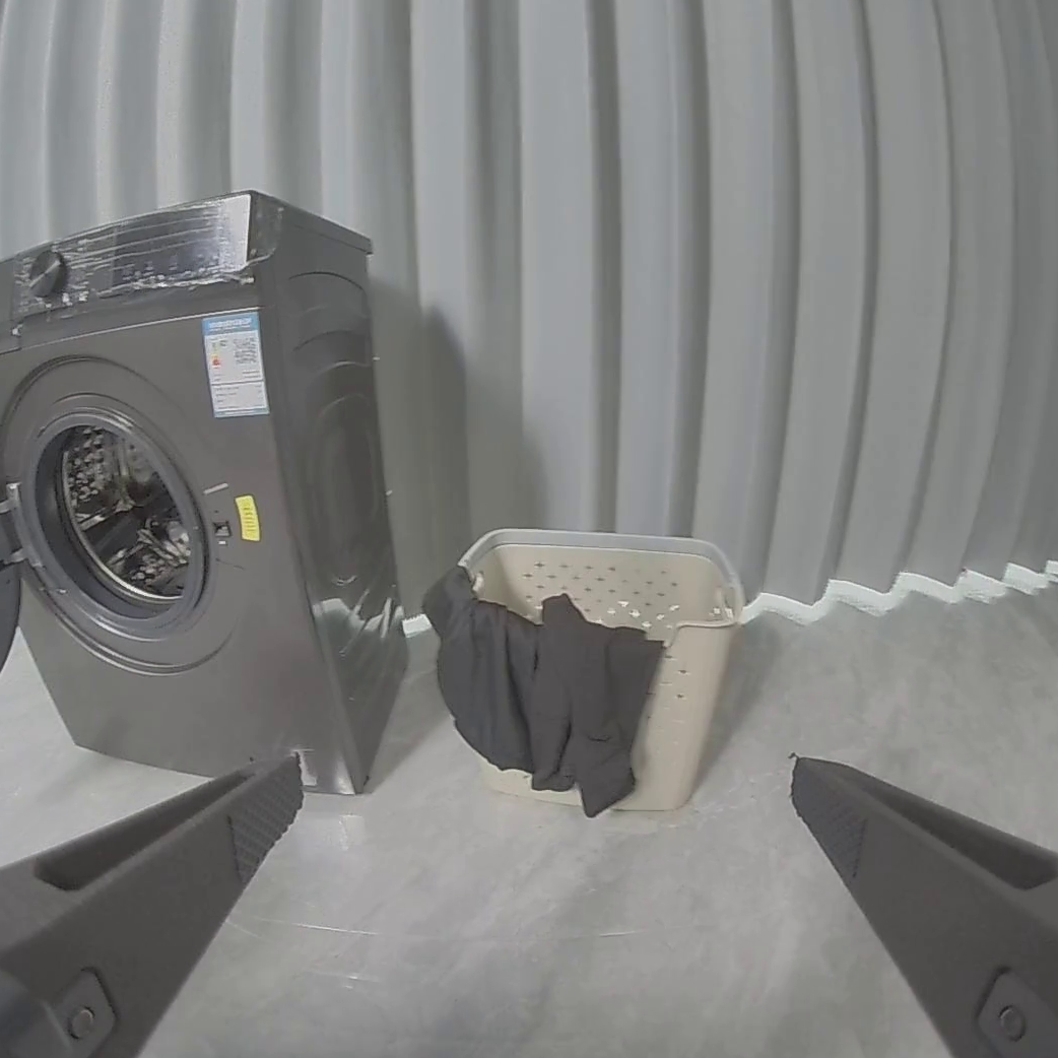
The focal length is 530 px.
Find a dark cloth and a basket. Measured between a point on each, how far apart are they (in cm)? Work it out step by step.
Dark cloth: pixel (550, 697), depth ≈ 60.7 cm
Basket: pixel (672, 589), depth ≈ 84.1 cm
Difference in the image plane ≈ 22.5 cm
Depth difference = 84.1 - 60.7 = 23.4 cm
Straight-line distance = sqrt(difference in the image plane^2 + depth difference^2) = sqrt(22.5^2 + 23.4^2) = 32.5 cm
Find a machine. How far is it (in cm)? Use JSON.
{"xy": [144, 404], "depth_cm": 53.9}
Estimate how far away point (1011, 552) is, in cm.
121.7
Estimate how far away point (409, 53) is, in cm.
87.7
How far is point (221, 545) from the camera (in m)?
0.59
